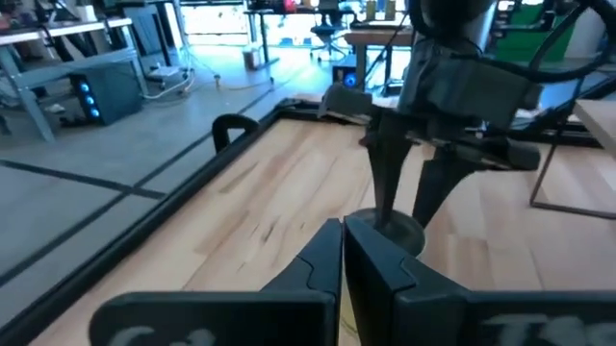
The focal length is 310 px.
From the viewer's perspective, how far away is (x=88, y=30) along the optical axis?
9.435ft

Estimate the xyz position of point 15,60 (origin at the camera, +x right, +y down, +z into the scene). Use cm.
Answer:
(-246.7, -96.9, 258.3)

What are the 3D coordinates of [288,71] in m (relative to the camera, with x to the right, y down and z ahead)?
(-0.302, -1.376, 4.103)

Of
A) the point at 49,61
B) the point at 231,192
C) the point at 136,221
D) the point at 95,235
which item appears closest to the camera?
the point at 136,221

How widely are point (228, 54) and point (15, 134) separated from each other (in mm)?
3161

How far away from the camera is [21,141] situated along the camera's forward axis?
271.8 centimetres

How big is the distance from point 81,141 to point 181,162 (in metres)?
1.133

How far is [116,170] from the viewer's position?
2.215 metres

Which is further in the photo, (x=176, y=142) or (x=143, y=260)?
(x=176, y=142)

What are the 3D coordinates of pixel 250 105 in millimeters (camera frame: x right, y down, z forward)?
(-626, -733, 3227)

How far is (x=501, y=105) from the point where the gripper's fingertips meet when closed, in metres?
0.172

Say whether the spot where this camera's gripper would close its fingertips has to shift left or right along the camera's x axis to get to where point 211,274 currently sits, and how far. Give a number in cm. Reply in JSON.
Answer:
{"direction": "left", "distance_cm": 12.2}

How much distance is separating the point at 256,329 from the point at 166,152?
2652 millimetres

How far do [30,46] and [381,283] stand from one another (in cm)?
379.4

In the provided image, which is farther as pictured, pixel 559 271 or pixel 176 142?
pixel 176 142

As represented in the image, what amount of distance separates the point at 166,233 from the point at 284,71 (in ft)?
13.073

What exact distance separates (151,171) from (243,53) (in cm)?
267.6

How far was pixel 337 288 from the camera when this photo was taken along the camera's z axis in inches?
2.41

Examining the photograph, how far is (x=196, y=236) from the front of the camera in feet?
1.312

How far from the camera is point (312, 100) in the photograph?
76.7cm

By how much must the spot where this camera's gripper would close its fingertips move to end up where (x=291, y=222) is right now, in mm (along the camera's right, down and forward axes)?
(-37, 43, 307)

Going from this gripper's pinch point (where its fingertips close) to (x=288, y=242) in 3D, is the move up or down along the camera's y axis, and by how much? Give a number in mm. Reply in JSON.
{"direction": "down", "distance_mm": 63}

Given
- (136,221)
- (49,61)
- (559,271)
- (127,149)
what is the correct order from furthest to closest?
(49,61) → (127,149) → (136,221) → (559,271)

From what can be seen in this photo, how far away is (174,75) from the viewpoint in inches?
152.72

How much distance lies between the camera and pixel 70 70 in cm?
268.3

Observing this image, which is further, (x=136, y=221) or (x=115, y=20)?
(x=115, y=20)

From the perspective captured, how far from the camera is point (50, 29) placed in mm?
2568
